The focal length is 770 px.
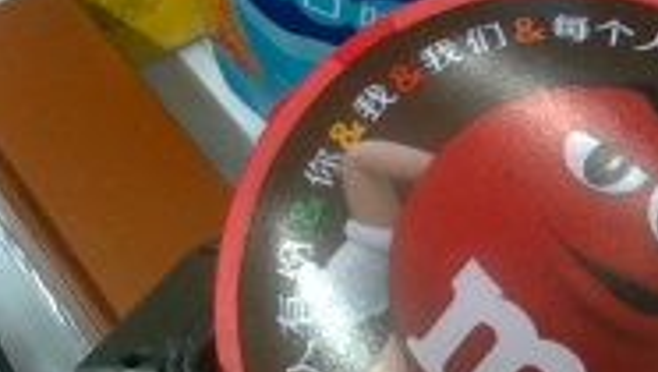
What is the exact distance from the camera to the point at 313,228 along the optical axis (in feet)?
0.25

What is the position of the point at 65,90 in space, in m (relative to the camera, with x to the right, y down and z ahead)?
(-0.072, -0.026, 0.234)

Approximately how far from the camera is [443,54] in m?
0.08

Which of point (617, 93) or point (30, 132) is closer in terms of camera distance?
point (617, 93)

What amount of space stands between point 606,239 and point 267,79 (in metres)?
0.18

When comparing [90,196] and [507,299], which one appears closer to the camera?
[507,299]

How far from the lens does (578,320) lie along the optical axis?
7.0 cm

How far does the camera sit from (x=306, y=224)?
77 millimetres

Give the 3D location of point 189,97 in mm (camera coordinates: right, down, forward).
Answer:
(-50, -32, 301)

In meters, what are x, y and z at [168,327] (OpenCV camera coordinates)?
(-0.015, 0.014, 0.078)

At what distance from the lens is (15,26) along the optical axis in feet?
0.81

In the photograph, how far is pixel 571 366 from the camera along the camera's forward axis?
6.8cm

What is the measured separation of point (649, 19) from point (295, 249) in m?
0.04

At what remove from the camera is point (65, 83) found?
0.773 ft

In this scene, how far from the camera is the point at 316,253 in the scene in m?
0.08

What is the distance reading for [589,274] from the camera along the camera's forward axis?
0.232 ft

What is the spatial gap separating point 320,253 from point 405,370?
14 millimetres

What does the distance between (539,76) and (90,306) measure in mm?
158

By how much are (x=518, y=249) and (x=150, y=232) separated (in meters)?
0.15

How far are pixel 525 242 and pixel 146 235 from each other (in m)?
0.15

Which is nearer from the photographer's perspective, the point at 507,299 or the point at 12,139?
the point at 507,299
